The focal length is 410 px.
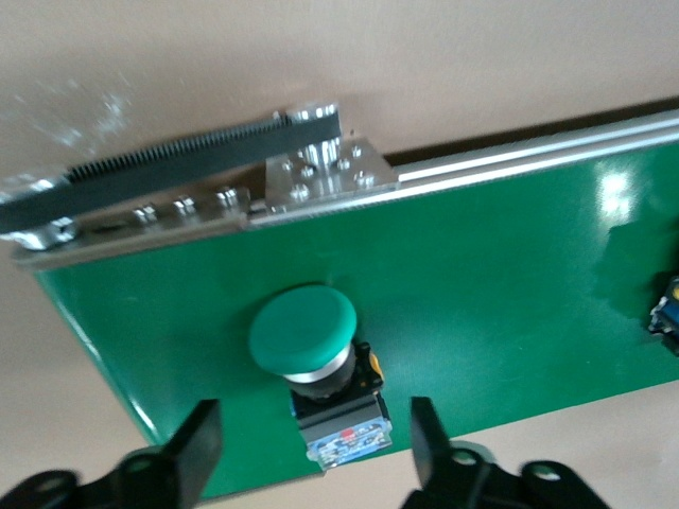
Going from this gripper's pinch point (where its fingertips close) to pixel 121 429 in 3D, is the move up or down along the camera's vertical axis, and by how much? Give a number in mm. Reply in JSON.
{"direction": "down", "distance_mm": 54}

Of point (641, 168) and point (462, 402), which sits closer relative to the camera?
point (641, 168)

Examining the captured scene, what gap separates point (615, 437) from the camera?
0.40m

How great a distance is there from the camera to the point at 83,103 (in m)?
0.18

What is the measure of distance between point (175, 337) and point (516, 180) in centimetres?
14.4

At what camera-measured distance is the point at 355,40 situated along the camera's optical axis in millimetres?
182

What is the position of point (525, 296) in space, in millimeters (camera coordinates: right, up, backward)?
(81, -16, -181)

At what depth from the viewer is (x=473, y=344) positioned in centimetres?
19.0

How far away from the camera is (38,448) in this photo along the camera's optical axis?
27.3 centimetres

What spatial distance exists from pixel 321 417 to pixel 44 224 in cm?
12.0

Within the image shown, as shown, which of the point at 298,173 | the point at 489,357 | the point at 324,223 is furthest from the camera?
the point at 489,357

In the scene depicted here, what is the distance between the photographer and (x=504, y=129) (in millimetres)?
215

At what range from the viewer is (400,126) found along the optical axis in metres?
0.20

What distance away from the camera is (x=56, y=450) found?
0.907 feet

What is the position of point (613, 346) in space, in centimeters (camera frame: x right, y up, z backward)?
(13.8, -4.4, -20.7)

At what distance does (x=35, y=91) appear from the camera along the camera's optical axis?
171mm

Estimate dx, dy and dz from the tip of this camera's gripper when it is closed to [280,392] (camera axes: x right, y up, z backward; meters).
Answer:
(-0.018, 0.002, -0.021)

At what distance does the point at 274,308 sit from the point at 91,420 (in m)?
0.20

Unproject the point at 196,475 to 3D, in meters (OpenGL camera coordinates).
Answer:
(-0.046, -0.068, -0.127)

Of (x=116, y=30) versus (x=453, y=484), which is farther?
(x=116, y=30)

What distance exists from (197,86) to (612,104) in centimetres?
21.3

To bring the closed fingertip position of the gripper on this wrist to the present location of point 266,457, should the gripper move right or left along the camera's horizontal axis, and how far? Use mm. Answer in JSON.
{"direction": "left", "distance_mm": 28}

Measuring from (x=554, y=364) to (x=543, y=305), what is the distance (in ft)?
0.13

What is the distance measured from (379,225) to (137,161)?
89 millimetres

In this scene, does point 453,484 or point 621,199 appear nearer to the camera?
point 453,484

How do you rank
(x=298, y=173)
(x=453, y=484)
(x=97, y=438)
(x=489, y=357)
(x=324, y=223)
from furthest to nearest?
(x=97, y=438) → (x=489, y=357) → (x=298, y=173) → (x=324, y=223) → (x=453, y=484)

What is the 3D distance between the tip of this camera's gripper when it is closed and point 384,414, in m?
0.03
